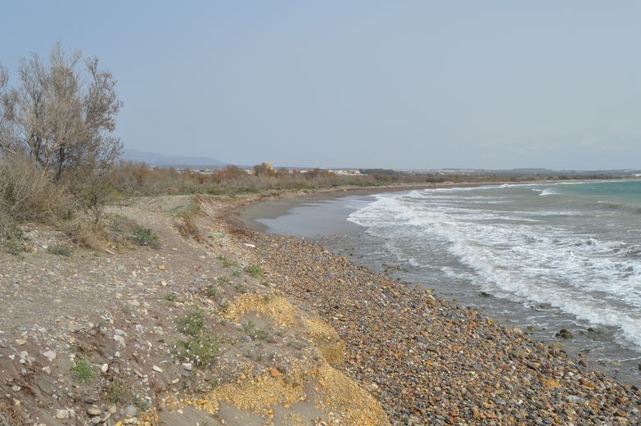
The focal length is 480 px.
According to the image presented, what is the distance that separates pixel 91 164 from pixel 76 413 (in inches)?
405

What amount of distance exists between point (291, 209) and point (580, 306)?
2707 cm

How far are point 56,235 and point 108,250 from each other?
1018 millimetres

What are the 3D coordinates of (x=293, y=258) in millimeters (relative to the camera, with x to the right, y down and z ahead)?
(-862, 1455, 15555)

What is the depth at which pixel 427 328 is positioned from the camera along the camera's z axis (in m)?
8.86

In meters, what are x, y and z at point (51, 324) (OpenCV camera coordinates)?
(-2.92, 1.20, 5.38)

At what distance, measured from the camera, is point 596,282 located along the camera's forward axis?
41.5ft

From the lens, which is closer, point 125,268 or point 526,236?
point 125,268

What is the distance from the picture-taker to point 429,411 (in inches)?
231

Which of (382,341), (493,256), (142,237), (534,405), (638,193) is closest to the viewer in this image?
(534,405)

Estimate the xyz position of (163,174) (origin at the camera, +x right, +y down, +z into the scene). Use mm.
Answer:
(-15021, -3752, 46125)

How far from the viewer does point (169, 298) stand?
7235 millimetres

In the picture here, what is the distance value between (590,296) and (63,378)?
36.7ft

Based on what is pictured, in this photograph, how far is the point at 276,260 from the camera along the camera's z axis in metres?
14.9

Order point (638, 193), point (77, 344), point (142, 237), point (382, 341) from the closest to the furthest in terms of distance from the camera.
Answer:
point (77, 344) → point (382, 341) → point (142, 237) → point (638, 193)

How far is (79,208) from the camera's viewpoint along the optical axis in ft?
38.0

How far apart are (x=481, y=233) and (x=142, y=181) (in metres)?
27.0

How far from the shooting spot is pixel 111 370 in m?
5.06

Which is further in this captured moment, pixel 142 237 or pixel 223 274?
pixel 142 237

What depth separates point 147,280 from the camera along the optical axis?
8.14 m

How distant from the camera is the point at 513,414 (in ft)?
19.5

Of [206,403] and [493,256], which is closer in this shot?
[206,403]

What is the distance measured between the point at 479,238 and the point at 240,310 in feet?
48.0
